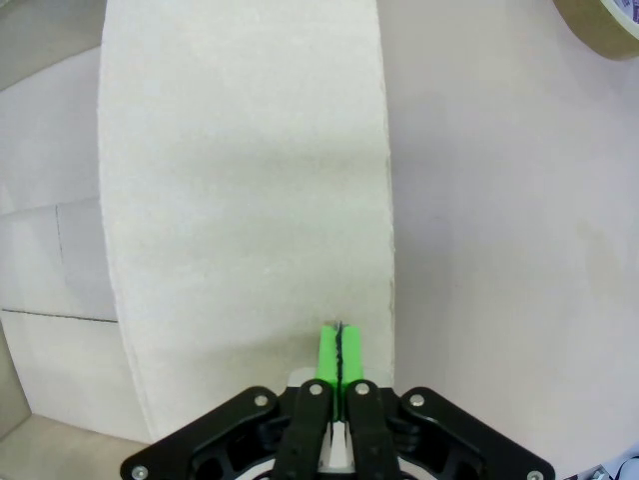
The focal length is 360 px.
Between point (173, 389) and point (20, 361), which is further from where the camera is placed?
point (20, 361)

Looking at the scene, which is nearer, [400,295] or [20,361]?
[400,295]

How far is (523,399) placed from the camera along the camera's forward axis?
249 millimetres

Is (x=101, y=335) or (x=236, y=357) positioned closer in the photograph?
(x=236, y=357)

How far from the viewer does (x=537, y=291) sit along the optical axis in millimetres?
233

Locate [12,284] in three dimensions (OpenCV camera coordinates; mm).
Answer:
(-294, 33, 247)

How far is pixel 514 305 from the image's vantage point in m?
0.235

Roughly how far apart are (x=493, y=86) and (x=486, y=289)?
144 mm

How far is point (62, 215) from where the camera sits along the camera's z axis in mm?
235

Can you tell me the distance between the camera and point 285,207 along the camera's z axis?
135 millimetres

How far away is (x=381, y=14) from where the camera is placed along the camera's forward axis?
204 millimetres

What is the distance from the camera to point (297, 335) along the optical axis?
0.469 ft

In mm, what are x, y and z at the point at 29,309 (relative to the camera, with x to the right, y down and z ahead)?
(-272, 56, 251)

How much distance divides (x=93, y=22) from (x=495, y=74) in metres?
0.284

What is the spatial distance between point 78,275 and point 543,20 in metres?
0.424

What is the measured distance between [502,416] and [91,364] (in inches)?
14.07

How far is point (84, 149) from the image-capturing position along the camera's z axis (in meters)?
0.225
